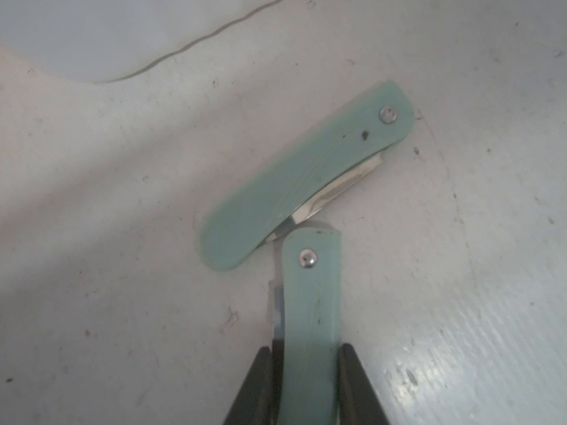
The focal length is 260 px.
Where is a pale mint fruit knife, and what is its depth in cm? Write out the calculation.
Location: (337, 154)
Edges: (201, 258), (408, 99)
Span in the image = √((408 - 201)² + (258 - 99)²) = 261 px
Actual span ≈ 9.7 cm
Depth = focal length · actual span / span in the image = 260 · 9.7 / 261 = 9.7 cm
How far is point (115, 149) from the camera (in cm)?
11.2
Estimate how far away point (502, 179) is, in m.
0.103
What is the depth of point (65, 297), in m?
0.104
